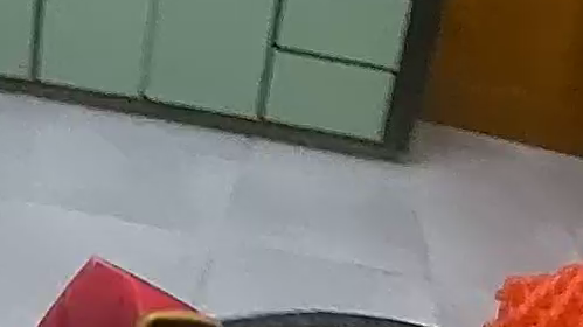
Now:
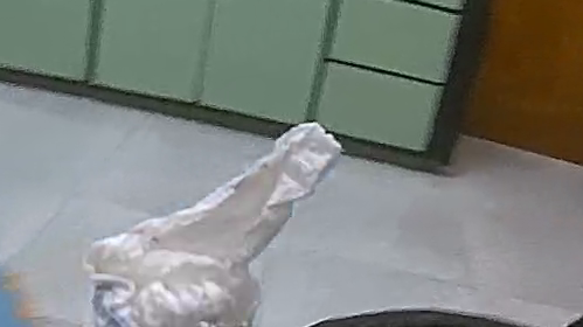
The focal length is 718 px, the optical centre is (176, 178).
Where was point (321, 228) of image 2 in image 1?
[273, 223]
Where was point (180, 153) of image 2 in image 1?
[125, 150]
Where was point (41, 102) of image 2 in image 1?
out of view
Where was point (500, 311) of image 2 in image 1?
[451, 305]
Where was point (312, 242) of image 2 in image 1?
[258, 237]
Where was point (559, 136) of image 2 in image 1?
[523, 121]
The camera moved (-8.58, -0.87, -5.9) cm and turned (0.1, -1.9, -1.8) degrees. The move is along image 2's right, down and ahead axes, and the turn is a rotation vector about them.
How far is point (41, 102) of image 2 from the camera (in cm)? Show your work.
Match in image 1: out of view, so can't triangulate
Estimated depth ~ 229.9 cm
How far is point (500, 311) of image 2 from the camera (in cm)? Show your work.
Match in image 1: (451, 305)
Lens distortion: too large to triangulate
Estimated depth ~ 148.6 cm
